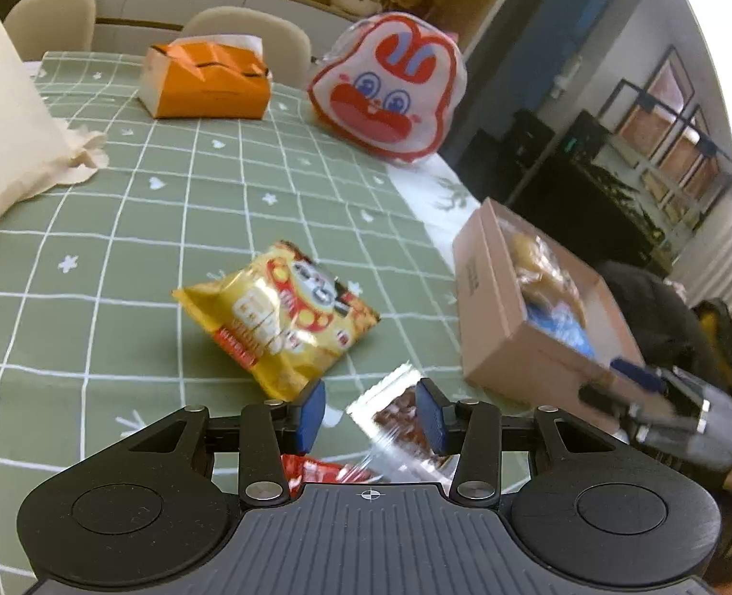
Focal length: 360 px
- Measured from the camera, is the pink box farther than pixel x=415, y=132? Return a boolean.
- False
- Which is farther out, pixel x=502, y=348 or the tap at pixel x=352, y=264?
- This photo doesn't show any tap.
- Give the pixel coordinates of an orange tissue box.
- x=210, y=82
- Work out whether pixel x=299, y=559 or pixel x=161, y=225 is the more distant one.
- That would be pixel x=161, y=225.
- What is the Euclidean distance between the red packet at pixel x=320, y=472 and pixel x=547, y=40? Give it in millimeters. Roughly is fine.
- The distance is about 3094 millimeters.
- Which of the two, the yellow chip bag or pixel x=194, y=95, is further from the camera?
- Pixel x=194, y=95, by depth.
